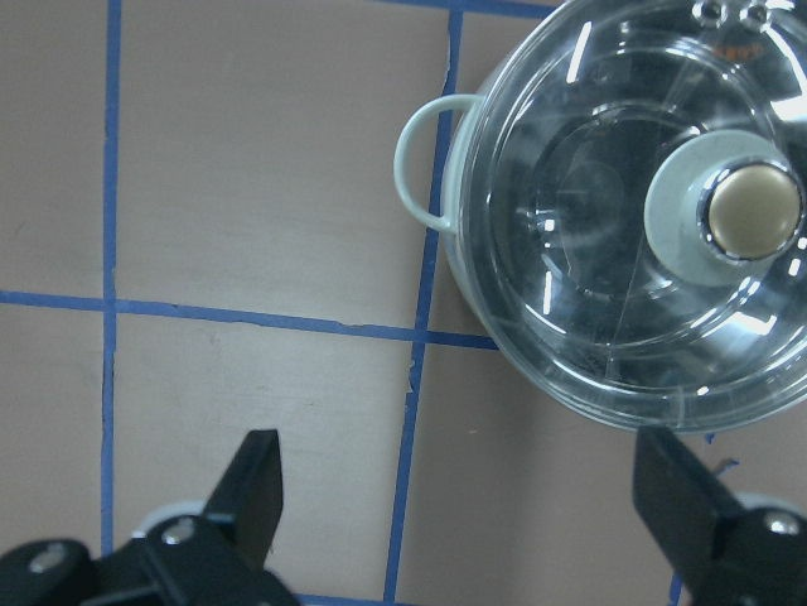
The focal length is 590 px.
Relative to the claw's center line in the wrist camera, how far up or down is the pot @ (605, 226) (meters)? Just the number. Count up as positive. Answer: 0.039
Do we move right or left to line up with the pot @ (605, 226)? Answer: right
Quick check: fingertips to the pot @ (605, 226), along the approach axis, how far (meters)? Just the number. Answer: 0.239
